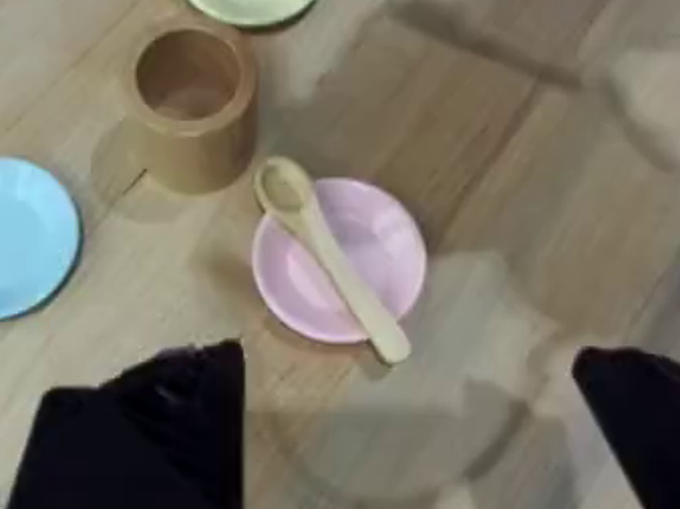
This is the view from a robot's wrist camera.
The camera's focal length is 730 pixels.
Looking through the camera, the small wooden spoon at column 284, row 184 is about 33.9cm away.
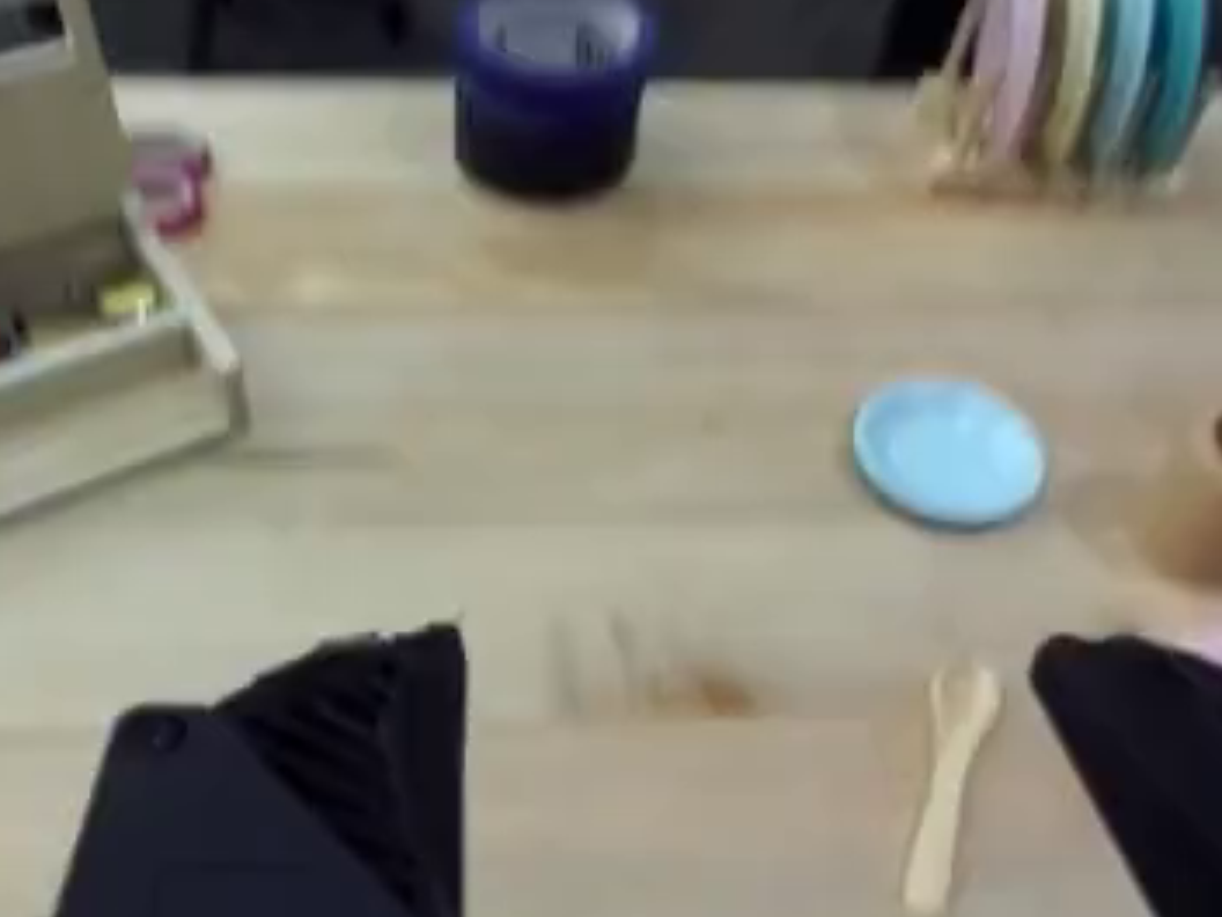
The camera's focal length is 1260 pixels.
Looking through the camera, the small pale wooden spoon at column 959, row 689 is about 47.5cm away.
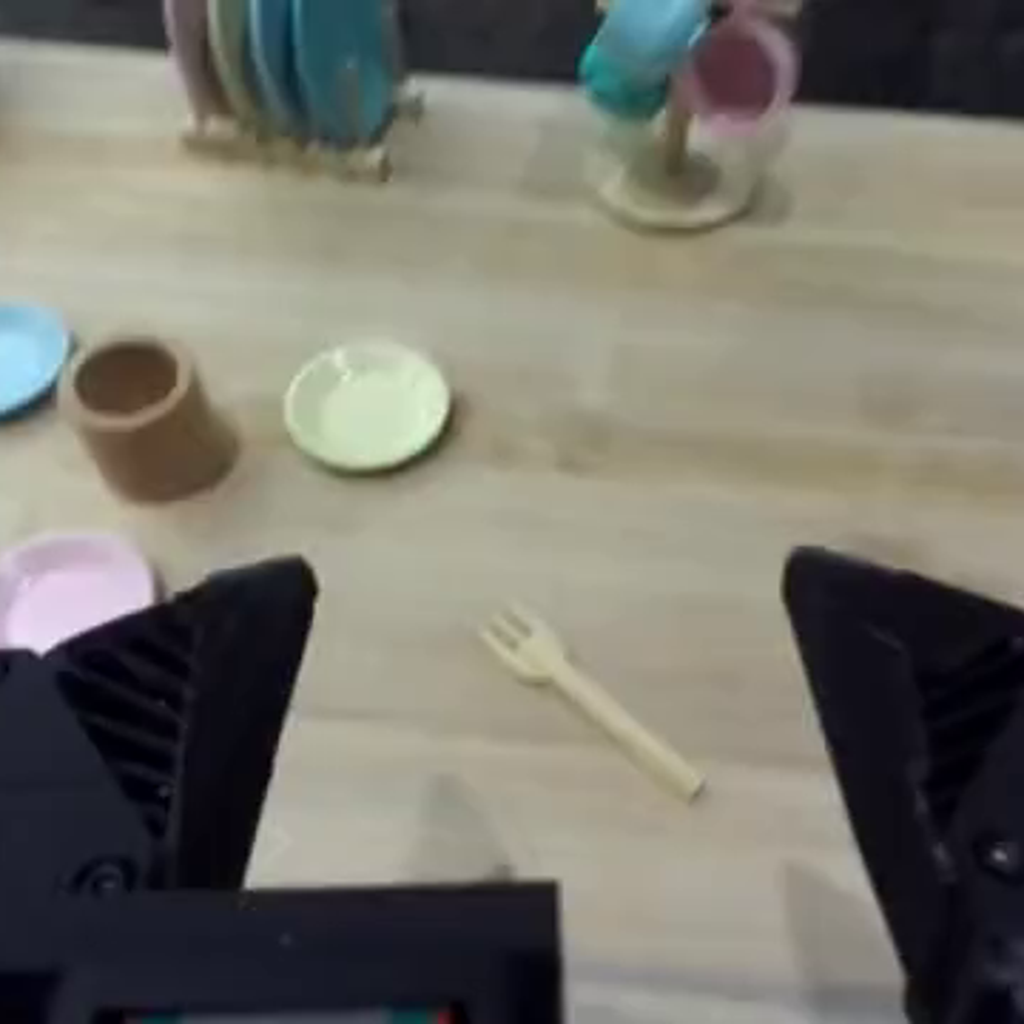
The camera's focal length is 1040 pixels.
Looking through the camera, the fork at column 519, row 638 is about 44.2cm away.
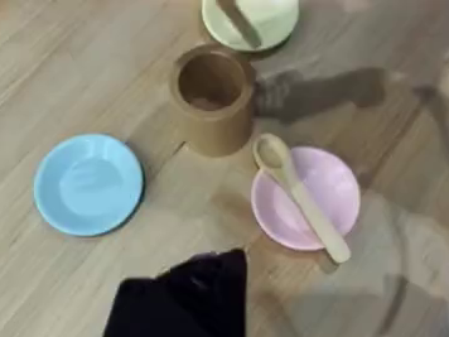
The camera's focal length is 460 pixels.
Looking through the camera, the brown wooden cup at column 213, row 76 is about 33.4cm away.
